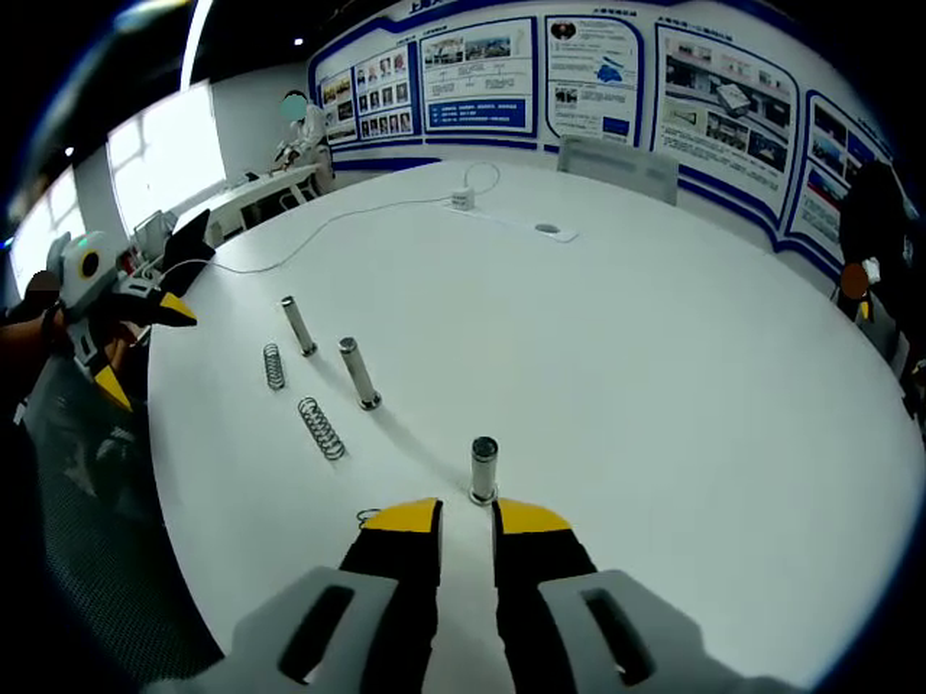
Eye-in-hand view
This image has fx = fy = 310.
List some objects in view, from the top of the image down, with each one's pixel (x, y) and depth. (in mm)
- grey chair: [656, 175]; 757 mm
- white plug adapter: [462, 198]; 492 mm
- white desk: [226, 207]; 1330 mm
- metal pin: [288, 304]; 214 mm
- metal coil spring: [274, 367]; 228 mm
- metal pin: [369, 399]; 207 mm
- metal coil spring: [310, 409]; 201 mm
- metal pin: [483, 489]; 147 mm

